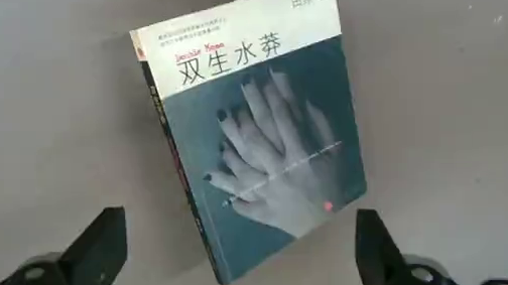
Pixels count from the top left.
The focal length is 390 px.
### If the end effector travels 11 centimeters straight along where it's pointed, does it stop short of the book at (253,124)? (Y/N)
Y

